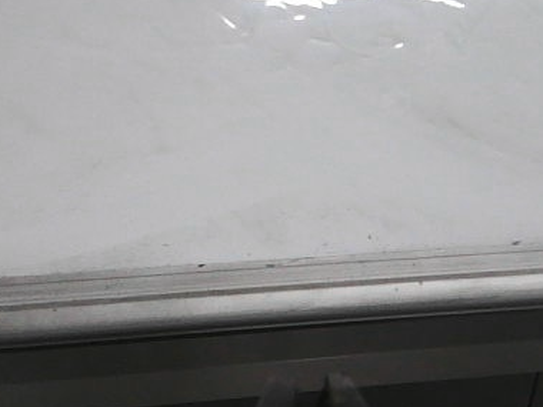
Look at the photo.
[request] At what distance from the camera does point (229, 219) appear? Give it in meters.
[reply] 0.240 m
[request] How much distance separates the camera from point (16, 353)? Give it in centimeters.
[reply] 22.9 cm
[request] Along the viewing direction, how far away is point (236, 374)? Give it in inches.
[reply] 10.1 in
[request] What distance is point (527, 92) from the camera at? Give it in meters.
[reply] 0.255 m
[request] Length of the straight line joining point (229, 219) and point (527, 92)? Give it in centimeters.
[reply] 11.8 cm
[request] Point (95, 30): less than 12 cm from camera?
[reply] No
